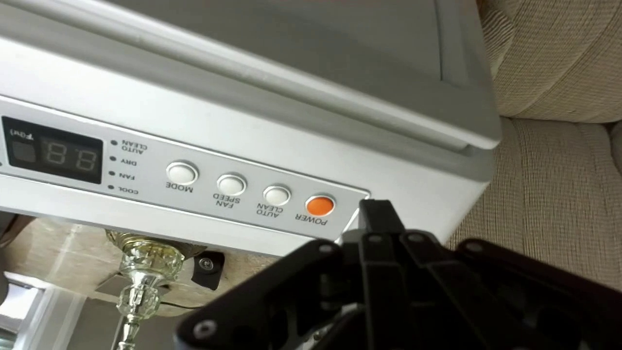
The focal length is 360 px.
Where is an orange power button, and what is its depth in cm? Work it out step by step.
Location: (320, 206)
Endpoints: (305, 206), (334, 206)
Apparent size = 334 − 305 = 29 px
True size ≈ 1.7 cm
Depth = focal length × true size / apparent size = 360 × 1.7 / 29 = 21.1 cm
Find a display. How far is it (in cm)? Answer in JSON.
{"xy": [54, 150], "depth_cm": 16.8}
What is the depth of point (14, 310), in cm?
102.6
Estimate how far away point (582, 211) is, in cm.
65.9
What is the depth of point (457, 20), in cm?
23.8
